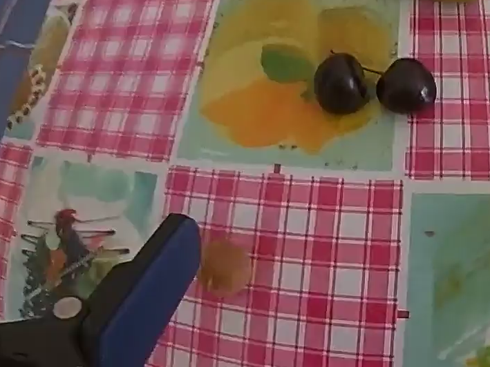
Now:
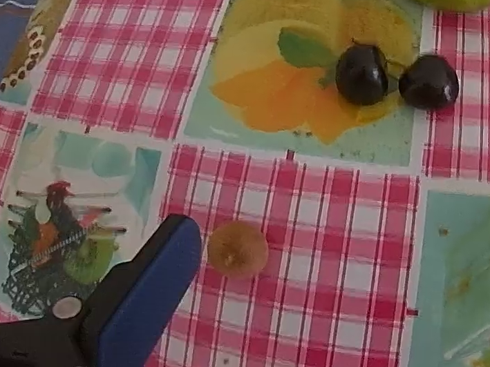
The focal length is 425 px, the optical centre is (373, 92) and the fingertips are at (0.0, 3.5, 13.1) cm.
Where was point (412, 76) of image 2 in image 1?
[388, 82]
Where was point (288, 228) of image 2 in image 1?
[279, 239]
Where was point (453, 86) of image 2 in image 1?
[429, 88]
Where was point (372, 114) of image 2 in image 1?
[354, 123]
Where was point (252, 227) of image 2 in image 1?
[245, 239]
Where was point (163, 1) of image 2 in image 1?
[152, 30]
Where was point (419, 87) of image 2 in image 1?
[396, 92]
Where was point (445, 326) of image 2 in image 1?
[437, 327]
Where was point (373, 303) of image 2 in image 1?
[364, 307]
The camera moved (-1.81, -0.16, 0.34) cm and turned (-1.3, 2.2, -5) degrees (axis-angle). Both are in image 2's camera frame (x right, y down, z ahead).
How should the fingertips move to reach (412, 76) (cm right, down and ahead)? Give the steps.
Match in image 1: (388, 82)
Lens distortion: small
With the camera's turn undone = (388, 82) rotated by (1.3, -2.2, 5) degrees = (373, 73)
Disparity in x = 373 − 412 = -39 px
Pixels from centre = 373 − 373 = 0 px
Depth = (focal length × move right − pixels from centre × move ahead) ÷ disparity = (425 × (-1.81) − 0 × 0.34) ÷ (-39) = (-769.25 − 0) ÷ (-39) = -769.25 ÷ (-39) = 19.7 cm
Right of the camera = (x − centre x) × depth ÷ focal length = (412 − 373) × 19.7 ÷ 425 = 1.8 cm
Down from the camera = (y − centre y) × depth ÷ focal length = (76 − 92) × 19.7 ÷ 425 = -0.7 cm
From the fingertips = (right, down, depth) − fingertips = (1.8, -0.7, 19.7) − (0.0, 3.5, 13.1) = (1.8, -4.2, 6.6) cm
If I closed now, would that point be between the fingertips? no
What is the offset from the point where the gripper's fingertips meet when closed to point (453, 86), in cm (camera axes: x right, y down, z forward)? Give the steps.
Match in image 1: (429, 88)
Lens distortion: small
With the camera's turn undone = (429, 88) rotated by (1.3, -2.2, 5) degrees = (413, 83)
Disparity in x = 413 − 453 = -40 px
Pixels from centre = 413 − 373 = 40 px
Depth = (focal length × move right − pixels from centre × move ahead) ÷ disparity = (425 × (-1.81) − 40 × 0.34) ÷ (-40) = (-769.25 − 13.6) ÷ (-40) = -782.85 ÷ (-40) = 19.6 cm
Right of the camera = (x − centre x) × depth ÷ focal length = (453 − 373) × 19.6 ÷ 425 = 3.7 cm
Down from the camera = (y − centre y) × depth ÷ focal length = (86 − 92) × 19.6 ÷ 425 = -0.3 cm
From the fingertips = (right, down, depth) − fingertips = (3.7, -0.3, 19.6) − (0.0, 3.5, 13.1) = (3.7, -3.8, 6.5) cm
If I closed now, would that point be between the fingertips? no
